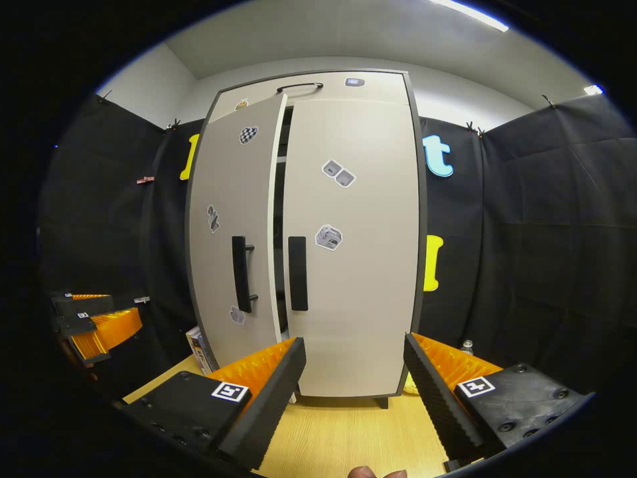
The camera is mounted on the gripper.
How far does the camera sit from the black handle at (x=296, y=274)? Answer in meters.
0.362 meters or so.
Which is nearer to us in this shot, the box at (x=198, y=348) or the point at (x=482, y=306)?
That's the box at (x=198, y=348).
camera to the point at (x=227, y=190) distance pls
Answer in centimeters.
Somewhere near 36.2 centimeters.
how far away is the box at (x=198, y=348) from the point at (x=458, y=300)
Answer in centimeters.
About 132.2 centimeters, straight-line.
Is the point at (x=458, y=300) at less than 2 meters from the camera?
Yes
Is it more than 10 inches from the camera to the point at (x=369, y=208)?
Yes
